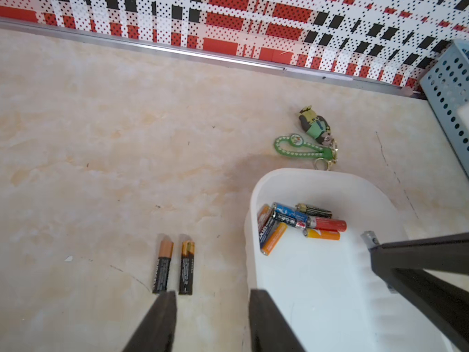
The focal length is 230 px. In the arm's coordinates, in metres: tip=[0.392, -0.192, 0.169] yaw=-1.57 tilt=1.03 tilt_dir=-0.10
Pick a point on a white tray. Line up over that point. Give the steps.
White tray: pixel (364, 334)
Where the gripper would land: (182, 316)
Offset right in the image ≈ 0.192 m
Offset up in the image ≈ -0.015 m
Image right, in the arm's axes = (cos(yaw), sin(yaw)) = (cos(-1.57), sin(-1.57)) = (0.001, -1.000)
Image up, in the arm's axes = (-sin(yaw), cos(yaw)) = (1.000, 0.001)
Move = offset right · image right + offset up · image up = 0.192 · (0.001, -1.000) + (-0.015) · (1.000, 0.001) = (-0.015, -0.192) m
New position = tip + move = (0.392, -0.192) + (-0.015, -0.192) = (0.377, -0.384) m
Distance to move = √((-0.015)² + (-0.192)²) = 0.193 m
Lined up before moving (within 0.02 m)? 0.193 ≥ 0.02, so no
